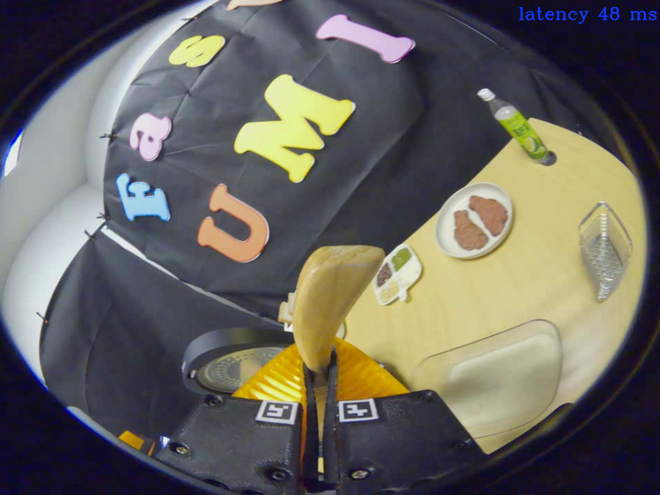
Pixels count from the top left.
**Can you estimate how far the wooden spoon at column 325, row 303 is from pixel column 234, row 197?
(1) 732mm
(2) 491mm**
1

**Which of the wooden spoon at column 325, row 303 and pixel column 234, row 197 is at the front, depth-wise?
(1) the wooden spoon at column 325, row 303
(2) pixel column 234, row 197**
1

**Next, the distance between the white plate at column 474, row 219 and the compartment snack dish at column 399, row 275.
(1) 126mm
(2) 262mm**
2

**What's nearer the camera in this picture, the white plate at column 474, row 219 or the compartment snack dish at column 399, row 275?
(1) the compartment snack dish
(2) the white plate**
2

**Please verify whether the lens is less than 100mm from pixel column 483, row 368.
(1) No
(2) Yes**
1

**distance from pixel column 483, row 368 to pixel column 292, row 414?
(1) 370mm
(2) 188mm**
1

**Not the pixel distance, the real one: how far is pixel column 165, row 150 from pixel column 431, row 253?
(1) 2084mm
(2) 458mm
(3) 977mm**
3

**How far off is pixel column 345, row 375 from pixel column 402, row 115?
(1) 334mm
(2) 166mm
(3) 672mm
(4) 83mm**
3

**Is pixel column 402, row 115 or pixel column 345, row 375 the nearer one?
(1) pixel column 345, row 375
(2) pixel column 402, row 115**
1

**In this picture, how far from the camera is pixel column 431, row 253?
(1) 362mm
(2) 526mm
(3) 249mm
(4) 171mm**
2

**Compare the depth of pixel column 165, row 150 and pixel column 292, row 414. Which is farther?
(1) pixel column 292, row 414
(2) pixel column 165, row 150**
2

